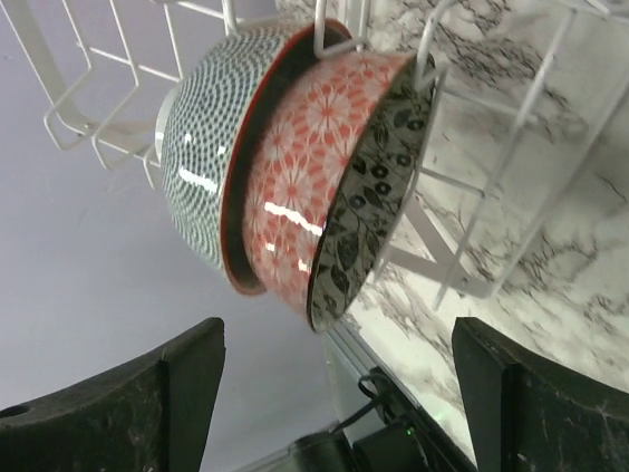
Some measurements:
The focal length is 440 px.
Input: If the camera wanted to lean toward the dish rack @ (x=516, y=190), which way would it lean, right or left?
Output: right
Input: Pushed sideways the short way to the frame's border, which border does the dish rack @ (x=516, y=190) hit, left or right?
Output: right
